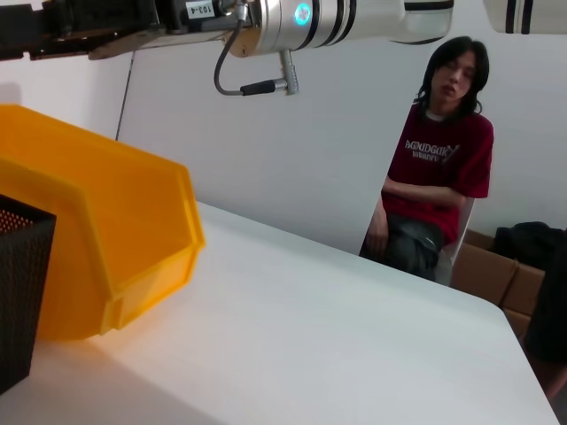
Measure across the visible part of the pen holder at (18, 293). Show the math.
Actual size ≈ 10.9 cm
Edge pixels: (27, 204), (27, 375)
Apparent size = 375 - 204 = 171 px
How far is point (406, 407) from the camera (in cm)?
42.9
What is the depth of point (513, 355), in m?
0.591
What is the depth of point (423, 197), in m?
2.136
